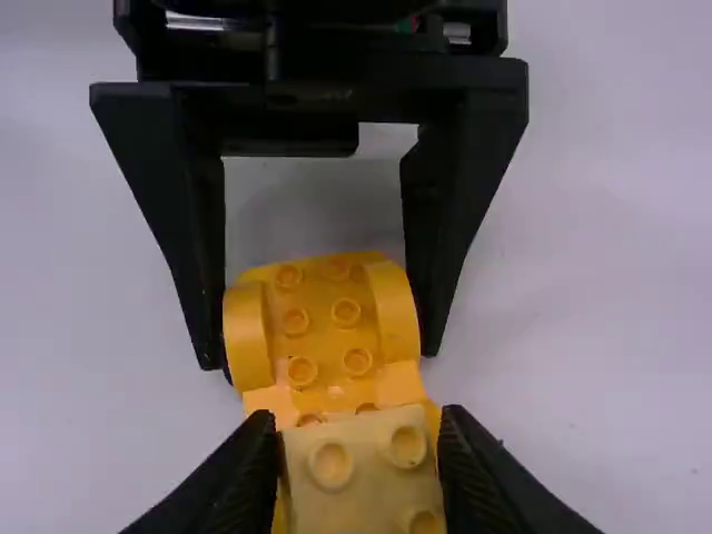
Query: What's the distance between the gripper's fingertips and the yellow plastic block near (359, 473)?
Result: 1.0 centimetres
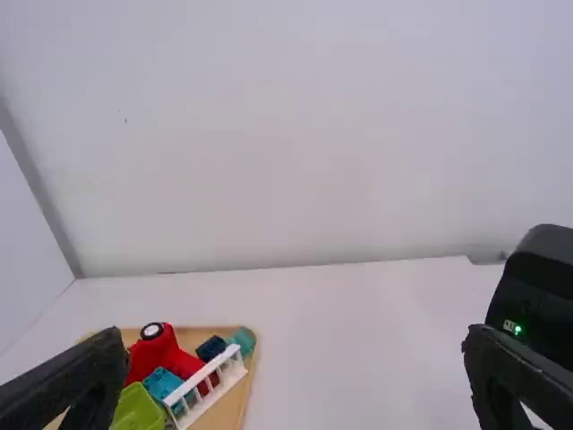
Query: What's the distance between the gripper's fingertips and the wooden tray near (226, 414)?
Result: 34.1 centimetres
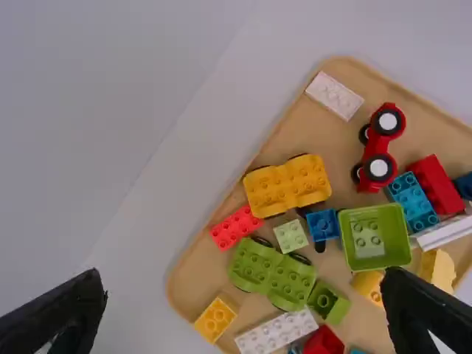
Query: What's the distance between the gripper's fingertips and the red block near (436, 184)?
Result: 30.1 centimetres
